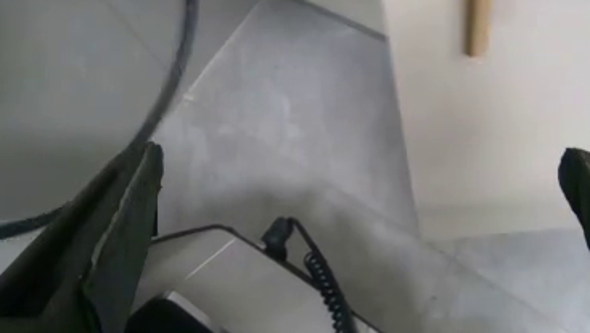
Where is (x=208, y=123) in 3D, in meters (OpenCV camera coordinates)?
(-0.153, -0.077, 0.952)

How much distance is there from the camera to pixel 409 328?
0.742 m

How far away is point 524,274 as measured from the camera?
2.388 ft

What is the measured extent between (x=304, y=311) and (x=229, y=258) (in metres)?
0.109

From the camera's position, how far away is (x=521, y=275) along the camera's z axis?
2.388ft

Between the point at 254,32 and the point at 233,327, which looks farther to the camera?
the point at 254,32

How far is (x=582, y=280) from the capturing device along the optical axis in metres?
0.704

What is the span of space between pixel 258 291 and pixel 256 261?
0.122 feet

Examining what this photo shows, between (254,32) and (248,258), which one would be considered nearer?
(248,258)

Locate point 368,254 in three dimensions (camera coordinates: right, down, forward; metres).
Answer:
(0.113, 0.134, 0.795)

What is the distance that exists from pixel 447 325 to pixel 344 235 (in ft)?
0.659

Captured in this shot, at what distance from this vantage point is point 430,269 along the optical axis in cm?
76.4

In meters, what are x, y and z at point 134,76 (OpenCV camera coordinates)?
(-0.257, -0.145, 0.864)

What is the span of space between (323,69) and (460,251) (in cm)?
38.8

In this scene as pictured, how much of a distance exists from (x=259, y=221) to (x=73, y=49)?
0.373 meters

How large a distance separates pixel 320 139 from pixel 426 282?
290mm

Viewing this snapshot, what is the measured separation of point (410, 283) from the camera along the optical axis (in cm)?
76.4

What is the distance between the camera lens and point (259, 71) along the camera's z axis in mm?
959

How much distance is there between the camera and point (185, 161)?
0.939 metres

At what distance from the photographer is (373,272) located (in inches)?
30.88

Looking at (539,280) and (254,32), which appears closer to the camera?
(539,280)
